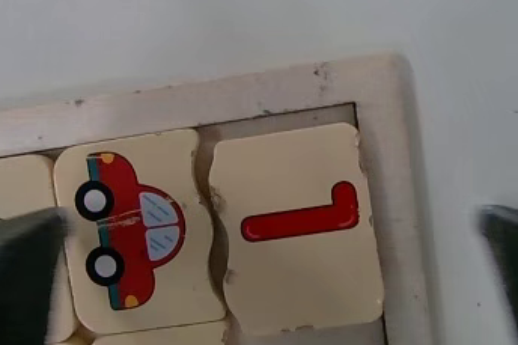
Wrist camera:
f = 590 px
Does the yellow picture tile at x=288, y=192 have a width larger than 6 centimetres? Answer in JSON. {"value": false}
How far into the scene is the yellow picture tile at x=288, y=192, counting from the camera? (Unit: centimeters) Answer in JSON. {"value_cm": 10.2}
